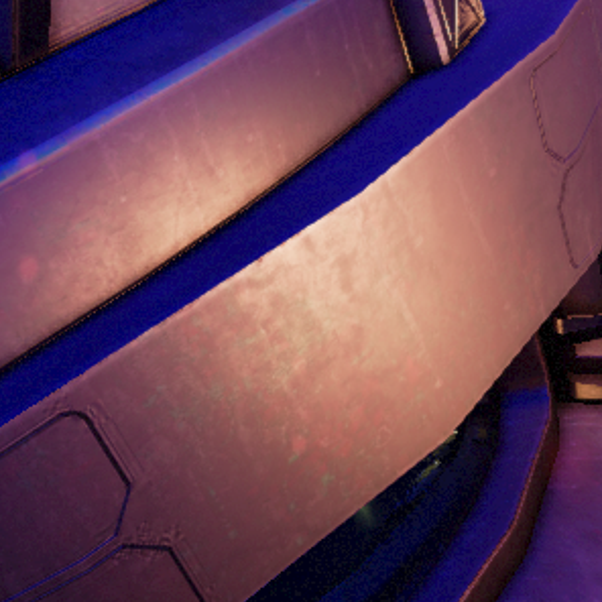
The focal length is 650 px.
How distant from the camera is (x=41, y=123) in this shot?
125cm

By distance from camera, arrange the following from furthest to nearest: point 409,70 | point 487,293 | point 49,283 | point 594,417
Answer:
point 594,417 > point 409,70 > point 487,293 > point 49,283

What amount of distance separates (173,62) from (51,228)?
462mm

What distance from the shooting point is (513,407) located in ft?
12.0

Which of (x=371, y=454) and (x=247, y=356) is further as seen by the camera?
(x=371, y=454)

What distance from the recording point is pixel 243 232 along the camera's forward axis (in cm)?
141

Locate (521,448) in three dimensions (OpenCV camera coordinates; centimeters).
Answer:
(103, 73, 339)

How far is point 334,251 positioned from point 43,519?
0.76 metres

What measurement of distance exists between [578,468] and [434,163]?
251 cm

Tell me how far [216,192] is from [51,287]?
1.45ft

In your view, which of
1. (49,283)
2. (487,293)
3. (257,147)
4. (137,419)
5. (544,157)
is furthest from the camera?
(544,157)

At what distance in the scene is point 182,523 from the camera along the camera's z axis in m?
1.26

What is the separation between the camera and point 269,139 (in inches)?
62.3

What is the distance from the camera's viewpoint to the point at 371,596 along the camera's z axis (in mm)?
2677

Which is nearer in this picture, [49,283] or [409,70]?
[49,283]

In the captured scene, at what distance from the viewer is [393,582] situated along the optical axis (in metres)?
2.76

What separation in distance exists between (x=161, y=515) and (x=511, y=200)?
3.75 feet

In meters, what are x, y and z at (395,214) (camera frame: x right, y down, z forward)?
(0.18, -0.18, 1.43)

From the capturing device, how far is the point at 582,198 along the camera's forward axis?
2002 millimetres

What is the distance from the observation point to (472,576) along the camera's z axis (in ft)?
9.34

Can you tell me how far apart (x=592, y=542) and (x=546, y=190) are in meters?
1.99

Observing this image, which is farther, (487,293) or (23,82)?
(487,293)

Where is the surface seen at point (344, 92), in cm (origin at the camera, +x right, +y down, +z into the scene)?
(10, -54, 177)
